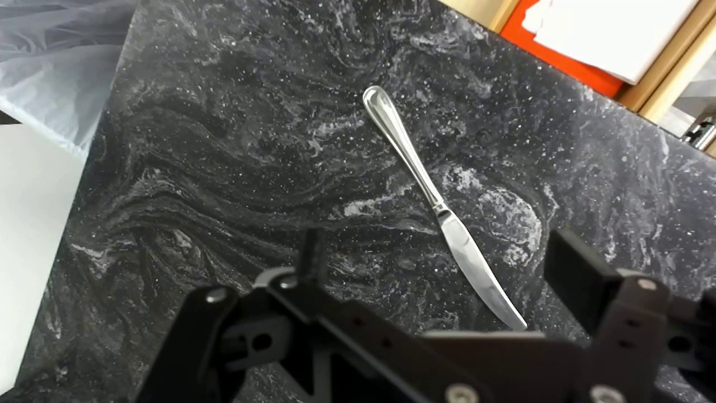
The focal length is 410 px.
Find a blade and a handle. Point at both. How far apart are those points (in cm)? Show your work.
Blade: at (468, 256), depth ~ 33.2 cm
Handle: at (376, 99), depth ~ 32.2 cm
Gap in the image plane ~ 14.5 cm
Depth gap = 33.2 - 32.2 = 1.0 cm
Straight-line distance = sqrt(gap in the image plane**2 + depth gap**2) = sqrt(14.5**2 + 1.0**2) = 14.5 cm
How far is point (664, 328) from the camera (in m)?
0.091
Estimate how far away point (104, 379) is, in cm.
47.4
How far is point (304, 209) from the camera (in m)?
0.363
